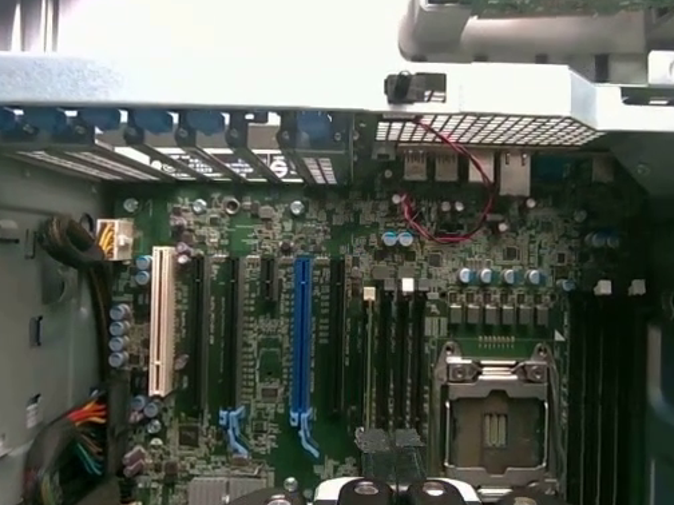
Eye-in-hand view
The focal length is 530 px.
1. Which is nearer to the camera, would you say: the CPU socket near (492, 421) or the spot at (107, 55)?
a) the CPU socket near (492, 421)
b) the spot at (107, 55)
b) the spot at (107, 55)
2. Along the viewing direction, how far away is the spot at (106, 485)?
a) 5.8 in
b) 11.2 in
b) 11.2 in
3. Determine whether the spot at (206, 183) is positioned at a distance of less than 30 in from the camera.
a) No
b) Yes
b) Yes
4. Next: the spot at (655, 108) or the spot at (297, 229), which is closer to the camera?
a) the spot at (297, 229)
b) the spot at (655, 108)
b) the spot at (655, 108)
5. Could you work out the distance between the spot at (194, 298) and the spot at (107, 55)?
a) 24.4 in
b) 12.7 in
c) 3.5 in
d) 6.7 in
d) 6.7 in
